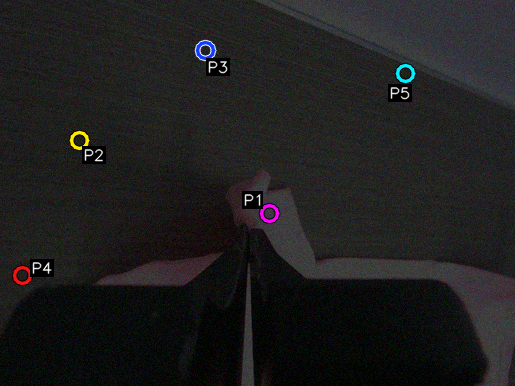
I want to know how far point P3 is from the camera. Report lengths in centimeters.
25.5
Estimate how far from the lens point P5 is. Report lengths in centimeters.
36.1
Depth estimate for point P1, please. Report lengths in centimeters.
26.6
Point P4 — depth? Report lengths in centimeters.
20.3
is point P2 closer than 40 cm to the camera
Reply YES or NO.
YES
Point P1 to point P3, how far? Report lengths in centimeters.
14.3
